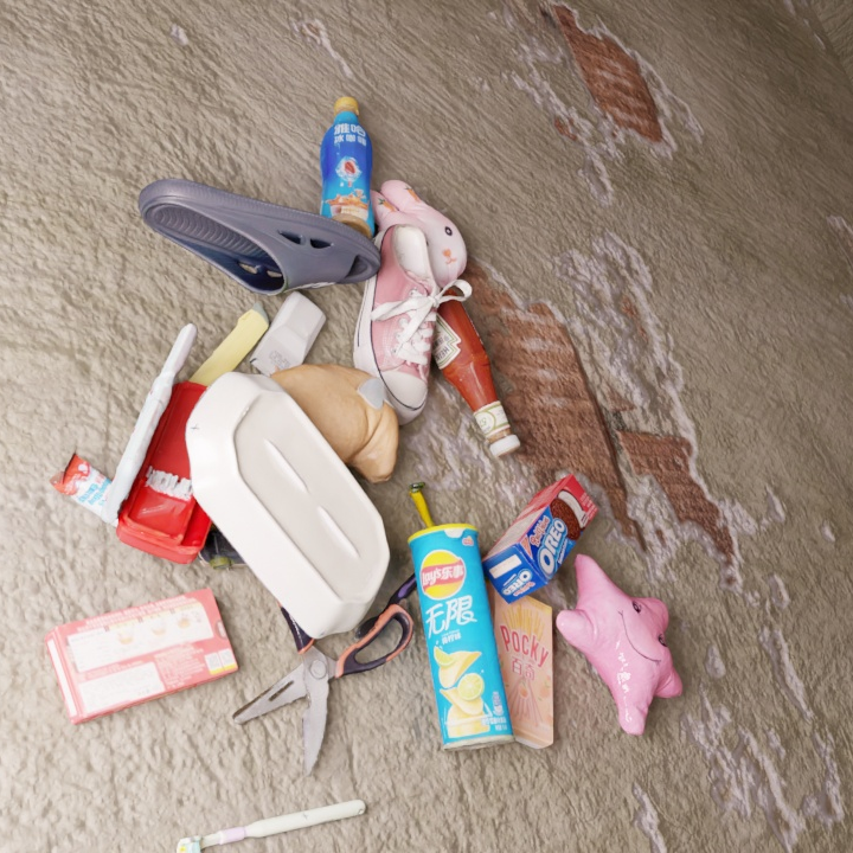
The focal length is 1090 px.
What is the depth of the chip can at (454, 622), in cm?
106.5
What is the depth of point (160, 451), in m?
0.891
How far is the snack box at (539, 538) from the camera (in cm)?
119.7
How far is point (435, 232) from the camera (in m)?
1.307
